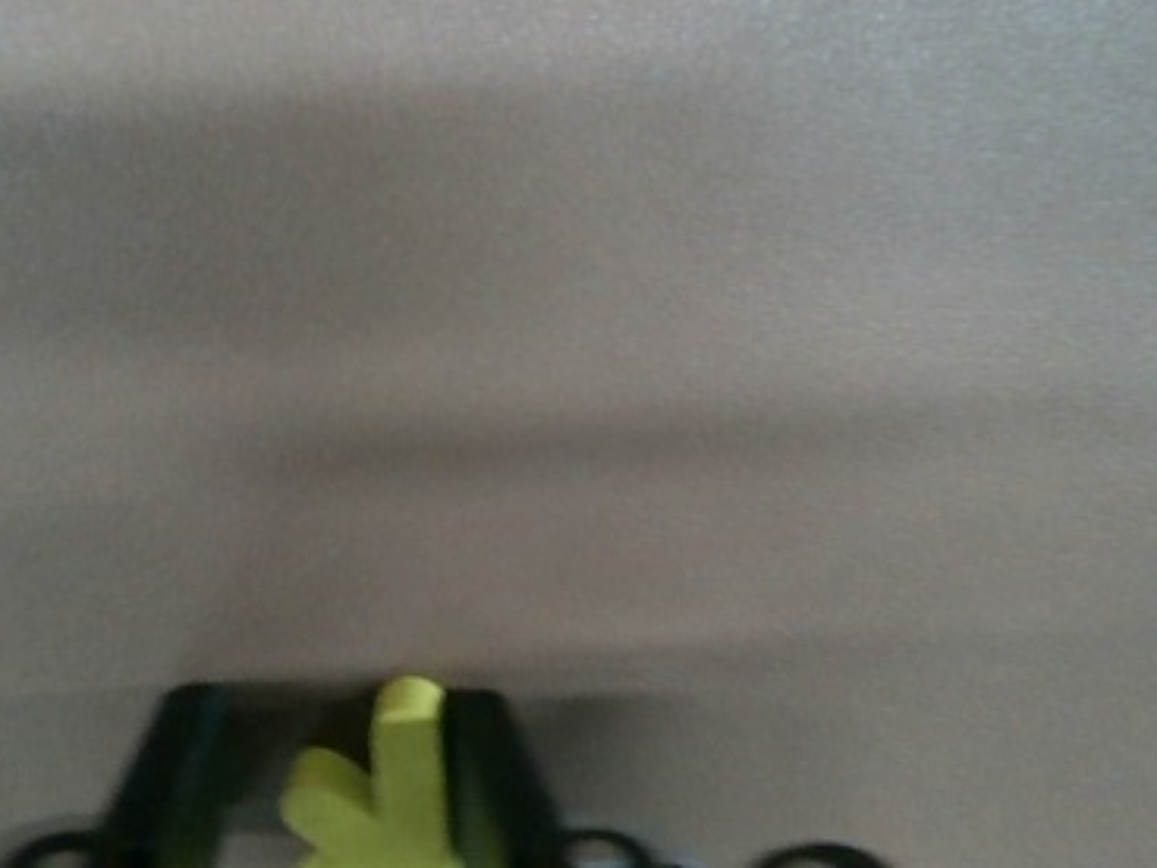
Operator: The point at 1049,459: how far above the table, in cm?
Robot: 0.0
